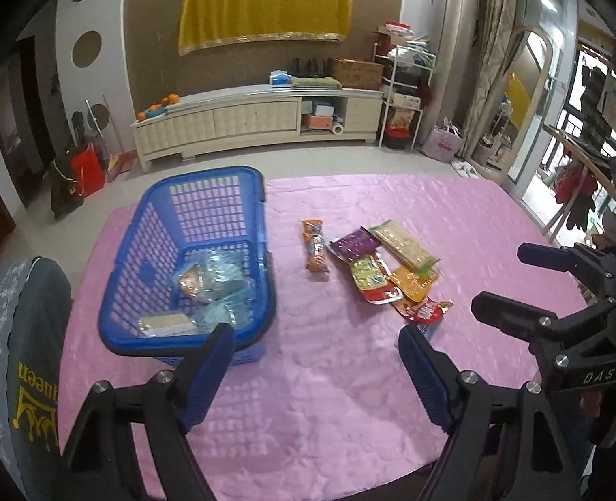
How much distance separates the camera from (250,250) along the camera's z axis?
1.327ft

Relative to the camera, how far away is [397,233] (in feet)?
1.422

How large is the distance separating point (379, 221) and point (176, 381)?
0.452 m

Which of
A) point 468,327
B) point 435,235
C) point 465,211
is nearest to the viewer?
point 468,327

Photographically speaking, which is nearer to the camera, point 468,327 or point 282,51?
point 468,327

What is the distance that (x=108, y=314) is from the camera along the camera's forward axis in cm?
17.7

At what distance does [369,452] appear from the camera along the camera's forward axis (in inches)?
8.16

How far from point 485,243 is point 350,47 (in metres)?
1.809

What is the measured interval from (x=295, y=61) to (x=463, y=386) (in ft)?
6.564

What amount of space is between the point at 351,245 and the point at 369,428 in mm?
278

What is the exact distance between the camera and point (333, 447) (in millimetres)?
213

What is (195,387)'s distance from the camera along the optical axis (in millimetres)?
68

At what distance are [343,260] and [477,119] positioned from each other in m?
2.065

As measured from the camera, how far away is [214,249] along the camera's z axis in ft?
1.331

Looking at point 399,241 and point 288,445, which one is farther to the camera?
point 399,241

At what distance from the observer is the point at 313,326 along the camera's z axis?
319mm

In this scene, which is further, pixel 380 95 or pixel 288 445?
pixel 380 95

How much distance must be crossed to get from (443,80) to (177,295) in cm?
203.8

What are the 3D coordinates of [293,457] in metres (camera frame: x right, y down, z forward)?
(-0.018, 0.227, 0.204)

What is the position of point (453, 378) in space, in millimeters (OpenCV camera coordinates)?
(50, 44, 67)

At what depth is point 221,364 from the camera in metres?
0.090

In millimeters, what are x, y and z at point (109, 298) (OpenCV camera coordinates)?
(-201, 46, 188)

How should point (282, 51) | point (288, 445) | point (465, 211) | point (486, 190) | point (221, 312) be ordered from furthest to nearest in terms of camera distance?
point (282, 51), point (486, 190), point (465, 211), point (221, 312), point (288, 445)
